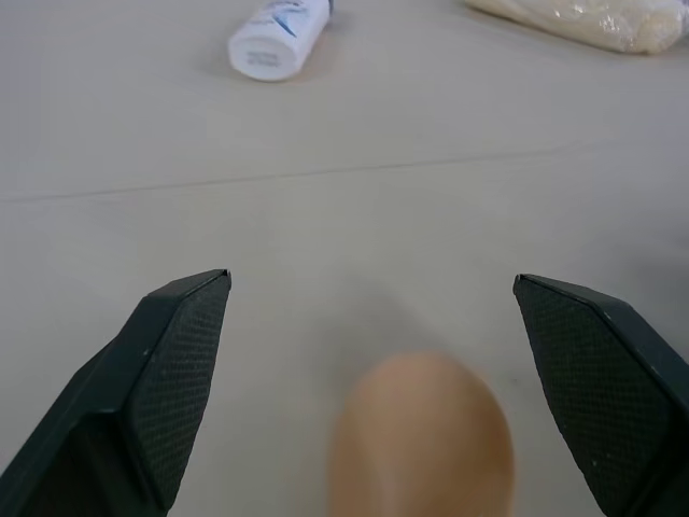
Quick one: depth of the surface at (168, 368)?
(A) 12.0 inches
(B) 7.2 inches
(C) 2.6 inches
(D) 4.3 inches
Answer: (C) 2.6 inches
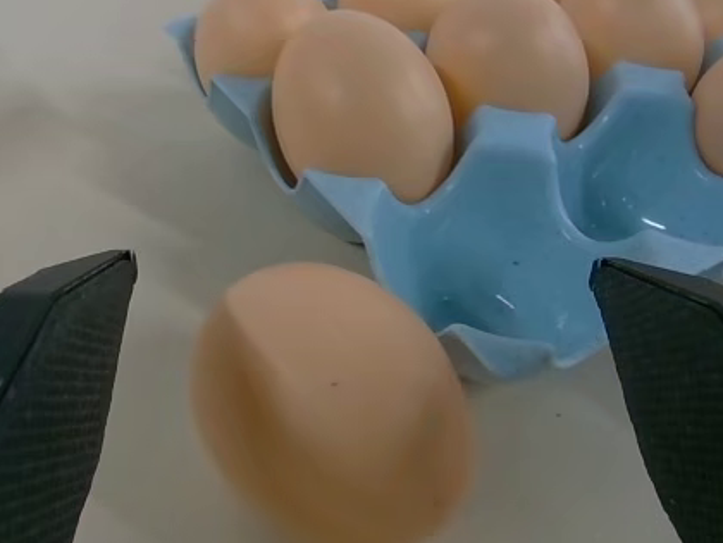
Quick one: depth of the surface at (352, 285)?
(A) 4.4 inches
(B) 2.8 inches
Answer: (A) 4.4 inches
